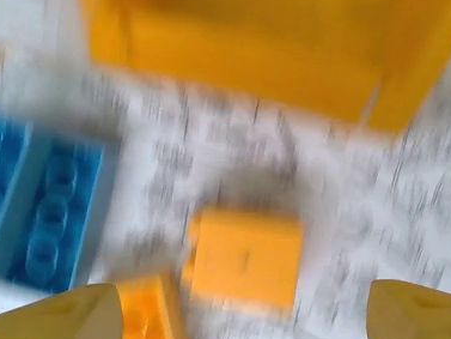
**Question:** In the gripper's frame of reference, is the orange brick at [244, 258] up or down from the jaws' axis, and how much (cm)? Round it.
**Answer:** 4 cm down

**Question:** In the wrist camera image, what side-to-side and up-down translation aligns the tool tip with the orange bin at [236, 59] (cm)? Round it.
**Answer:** 0 cm to the left, 2 cm up

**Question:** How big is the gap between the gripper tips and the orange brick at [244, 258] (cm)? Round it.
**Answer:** 8 cm

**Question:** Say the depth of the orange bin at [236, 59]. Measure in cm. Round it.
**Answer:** 17 cm

